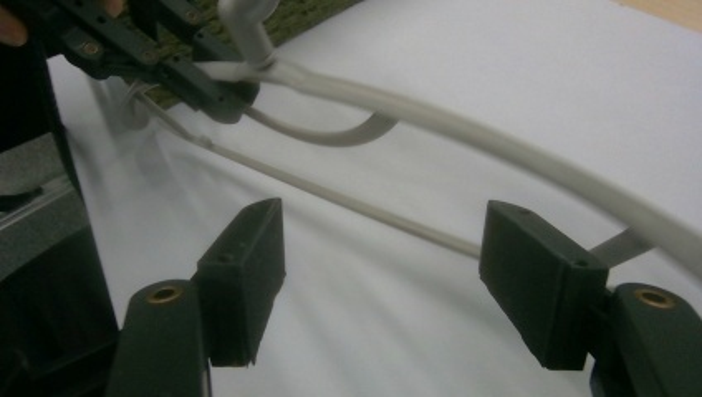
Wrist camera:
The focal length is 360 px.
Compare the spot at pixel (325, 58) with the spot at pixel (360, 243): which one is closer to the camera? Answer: That would be the spot at pixel (360, 243).
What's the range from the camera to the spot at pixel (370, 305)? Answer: 21.9 cm.
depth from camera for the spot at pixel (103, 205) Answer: Depth: 29.5 cm.
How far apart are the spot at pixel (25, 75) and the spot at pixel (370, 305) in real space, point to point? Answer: Looks like 143.3 cm.
